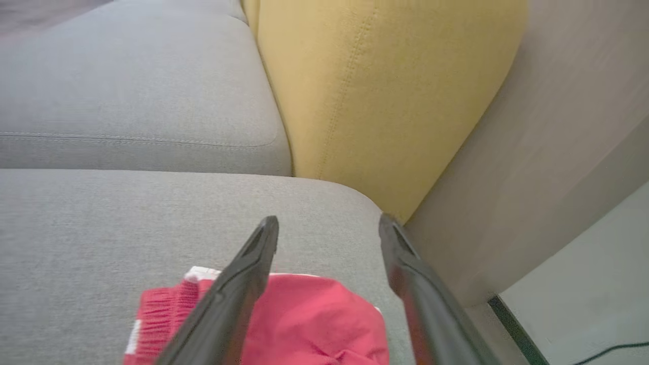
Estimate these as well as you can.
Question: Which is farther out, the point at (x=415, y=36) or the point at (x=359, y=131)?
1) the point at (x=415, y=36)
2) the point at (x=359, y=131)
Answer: 2) the point at (x=359, y=131)

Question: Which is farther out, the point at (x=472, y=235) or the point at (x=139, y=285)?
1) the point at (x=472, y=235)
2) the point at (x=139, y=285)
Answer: 1) the point at (x=472, y=235)

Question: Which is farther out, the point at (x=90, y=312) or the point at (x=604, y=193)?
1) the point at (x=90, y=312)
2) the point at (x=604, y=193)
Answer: 2) the point at (x=604, y=193)

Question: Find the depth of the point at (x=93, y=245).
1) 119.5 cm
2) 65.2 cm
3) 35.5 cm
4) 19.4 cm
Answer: 4) 19.4 cm

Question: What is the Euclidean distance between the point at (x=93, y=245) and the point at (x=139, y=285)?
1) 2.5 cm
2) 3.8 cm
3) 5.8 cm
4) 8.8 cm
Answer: 3) 5.8 cm

